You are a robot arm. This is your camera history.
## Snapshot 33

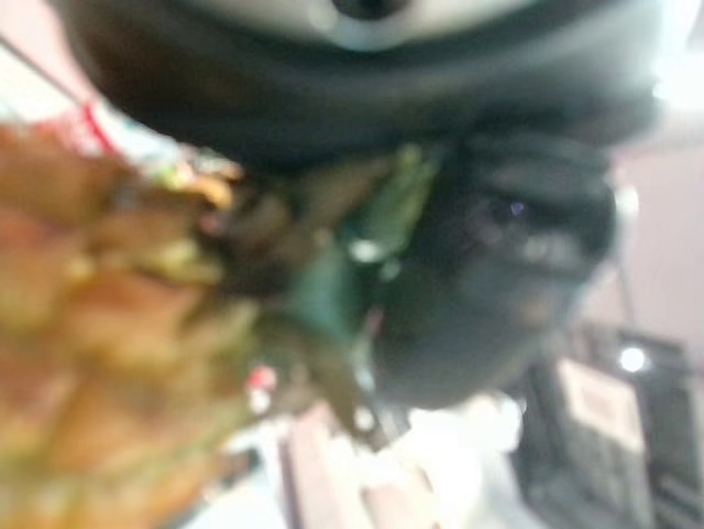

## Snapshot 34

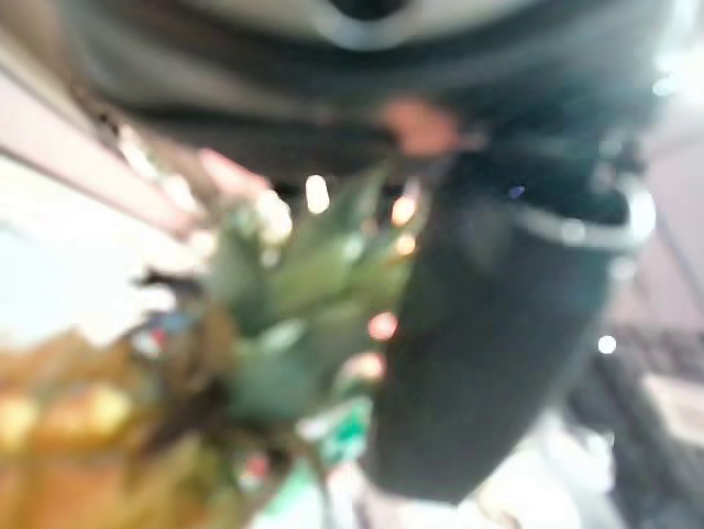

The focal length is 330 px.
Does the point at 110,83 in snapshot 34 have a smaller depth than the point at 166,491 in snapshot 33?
Yes
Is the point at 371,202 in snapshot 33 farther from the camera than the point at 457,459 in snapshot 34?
Yes
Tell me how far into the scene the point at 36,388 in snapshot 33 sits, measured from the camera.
10.3 cm
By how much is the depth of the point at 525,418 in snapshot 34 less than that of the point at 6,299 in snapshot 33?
5.0 cm
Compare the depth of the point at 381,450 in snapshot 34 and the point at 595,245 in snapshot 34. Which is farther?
The point at 381,450 in snapshot 34
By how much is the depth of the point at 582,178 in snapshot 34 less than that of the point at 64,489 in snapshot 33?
5.5 cm
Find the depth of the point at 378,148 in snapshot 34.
5.9 cm
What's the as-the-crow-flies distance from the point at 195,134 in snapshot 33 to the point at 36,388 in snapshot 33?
10.1 cm
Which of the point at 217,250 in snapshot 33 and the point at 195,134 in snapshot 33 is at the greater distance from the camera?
The point at 217,250 in snapshot 33
